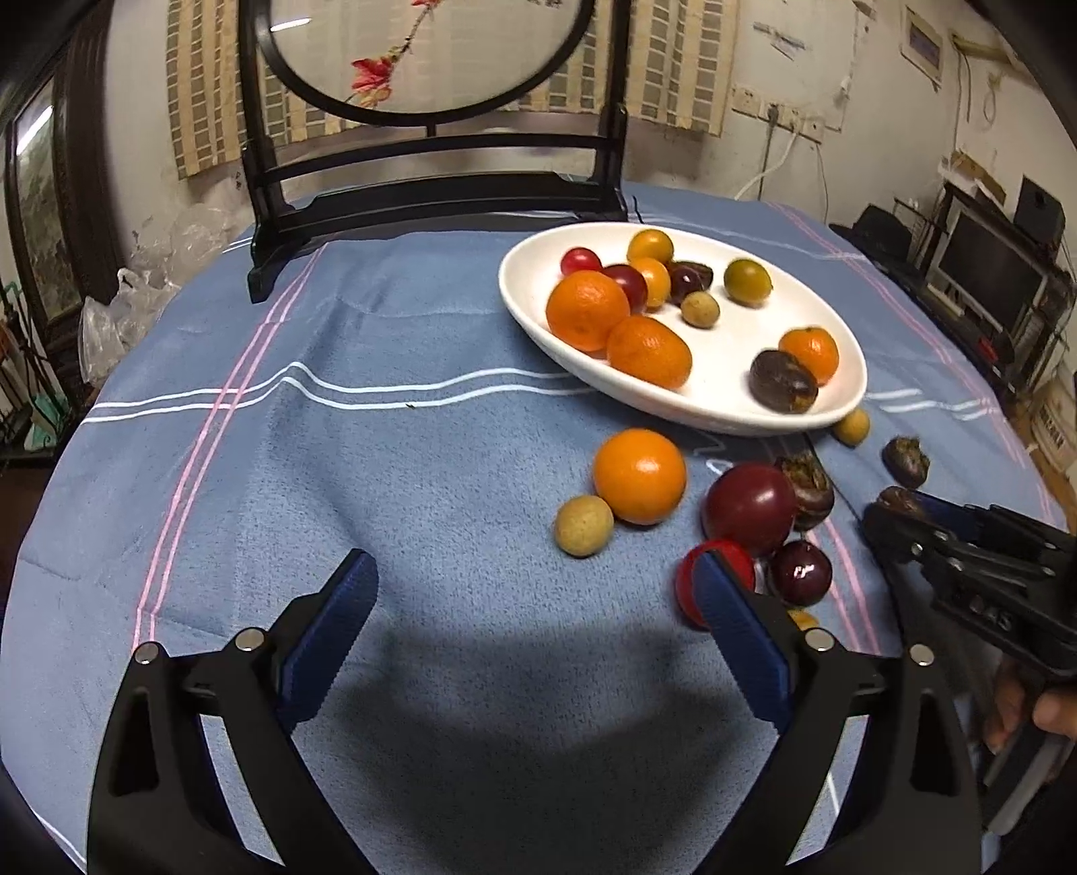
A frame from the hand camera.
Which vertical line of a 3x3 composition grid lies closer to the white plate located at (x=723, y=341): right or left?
Right.

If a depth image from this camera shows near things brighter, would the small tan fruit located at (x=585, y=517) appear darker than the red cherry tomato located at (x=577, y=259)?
No.

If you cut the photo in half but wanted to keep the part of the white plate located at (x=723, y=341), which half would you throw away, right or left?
Left.

